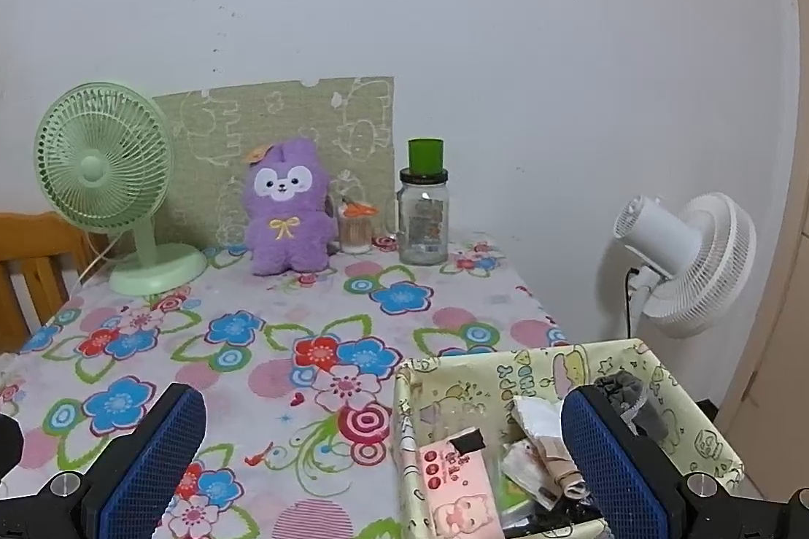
In image pixels, stepping by dx = x of the pink packet at (460, 498) minus x of the purple plush toy moves you which way, left or right?
=> right
If the pink packet at (460, 498) were moved to the other side of the green fan at (103, 139), which way would it travel in the picture, right or left?
=> left
To centre the white fan at (696, 254) in the frame, would a right or left pan of the camera help?
=> right
Of the two ends of the x-interval covering the purple plush toy and the white fan at (696, 254), which, left or right, is set by the purple plush toy?
=> left
For a loop over y counting up from 0 in top-left-origin pixel coordinates, which is reached first, the green fan at (103, 139) or the pink packet at (460, 498)?
=> the green fan
With +z pointing forward from the camera, does the purple plush toy have the greater z coordinate compared with the pink packet at (460, 498)?
=> yes
